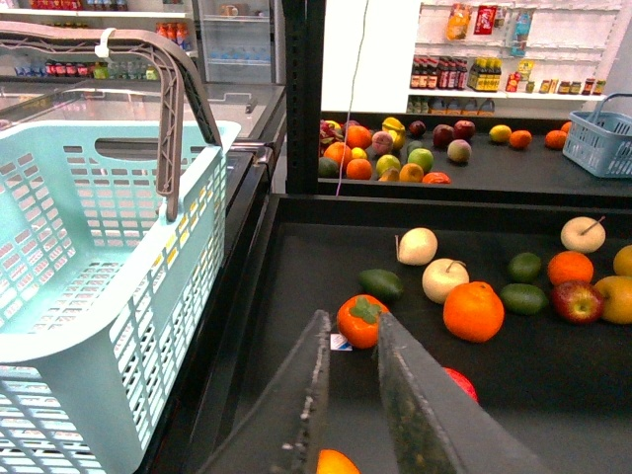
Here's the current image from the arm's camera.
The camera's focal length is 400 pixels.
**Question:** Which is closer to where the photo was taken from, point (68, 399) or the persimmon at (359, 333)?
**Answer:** point (68, 399)

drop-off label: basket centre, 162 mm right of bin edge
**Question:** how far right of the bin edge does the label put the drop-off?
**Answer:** 162 mm

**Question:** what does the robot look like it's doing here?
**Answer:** It seems to be picking produce from a dark display surface, likely to put in a basket.

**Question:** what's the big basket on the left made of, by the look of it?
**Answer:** Light-coloured plastic

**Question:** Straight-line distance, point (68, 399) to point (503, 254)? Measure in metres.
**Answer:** 0.875 metres

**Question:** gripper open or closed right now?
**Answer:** It looks open, with a gap between the two fingers.

